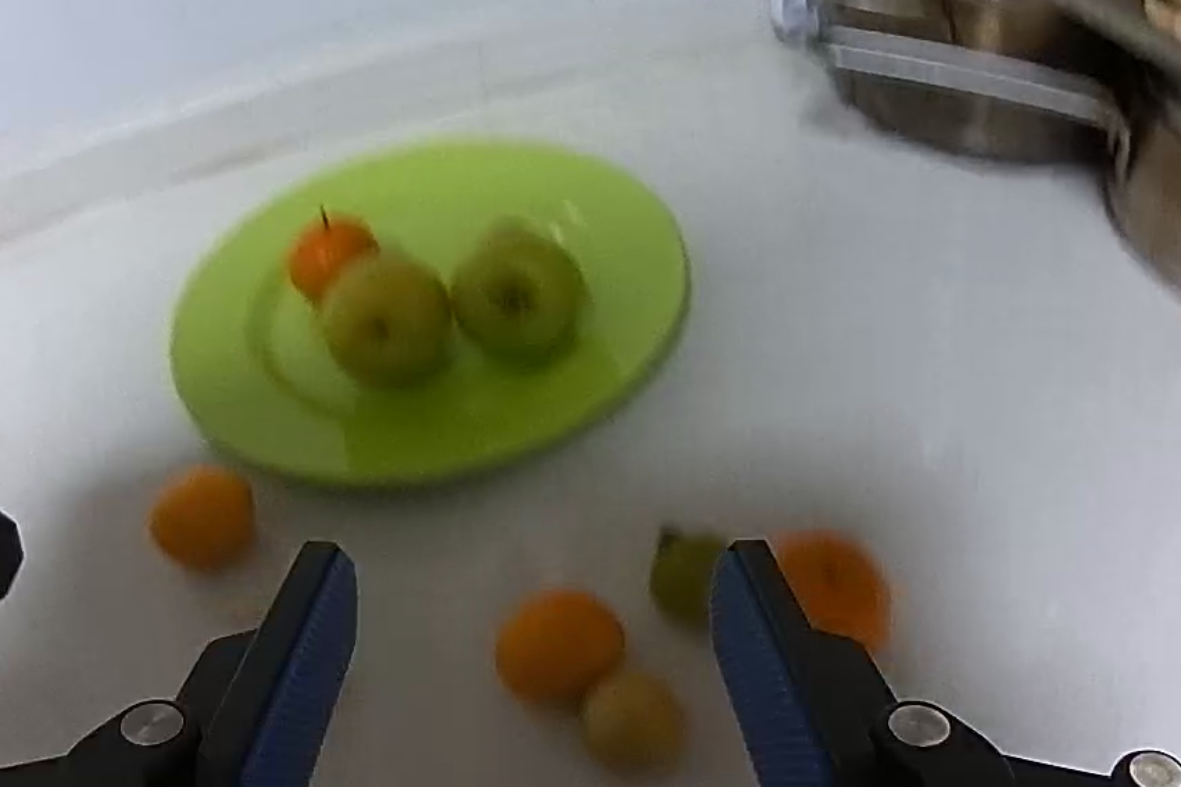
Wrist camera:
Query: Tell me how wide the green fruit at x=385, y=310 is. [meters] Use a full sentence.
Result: Measured across, the green fruit at x=385, y=310 comes to 0.048 m.
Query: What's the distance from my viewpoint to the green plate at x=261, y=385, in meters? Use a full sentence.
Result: The camera is separated from the green plate at x=261, y=385 by 0.327 m.
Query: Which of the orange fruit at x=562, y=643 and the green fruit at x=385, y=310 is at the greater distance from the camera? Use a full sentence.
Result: Of the orange fruit at x=562, y=643 and the green fruit at x=385, y=310, the more distant from the viewpoint is the green fruit.
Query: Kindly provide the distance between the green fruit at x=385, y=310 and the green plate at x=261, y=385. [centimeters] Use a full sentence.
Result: The real-world distance between the green fruit at x=385, y=310 and the green plate at x=261, y=385 is approximately 6.6 cm.
